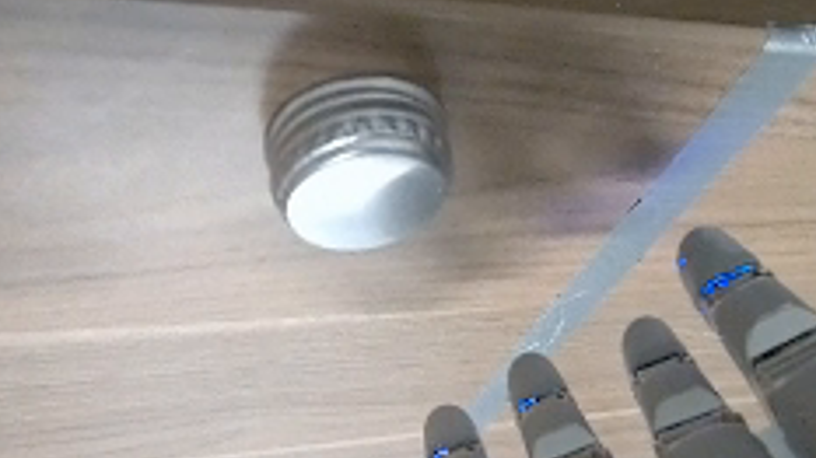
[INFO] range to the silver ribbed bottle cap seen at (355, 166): 152 mm
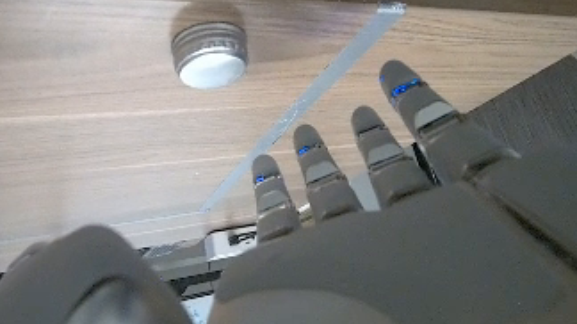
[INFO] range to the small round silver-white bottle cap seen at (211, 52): 190 mm
